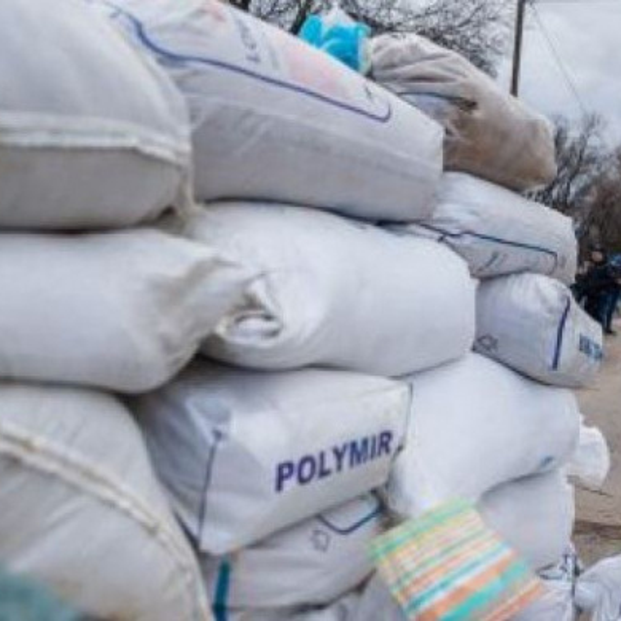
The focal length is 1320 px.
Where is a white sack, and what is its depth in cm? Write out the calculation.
Pixel: (336, 293)
Edges: (190, 233), (473, 322)
Size in pixels = √((473 − 190)² + (322 − 233)²) = 297 px
True size ≈ 54.0 cm
Distance from the camera = focal length × true size / size in pixels = 1320 × 54.0 / 297 = 240.0 cm
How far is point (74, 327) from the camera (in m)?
1.947
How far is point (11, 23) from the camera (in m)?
1.904
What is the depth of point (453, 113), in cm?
289.2
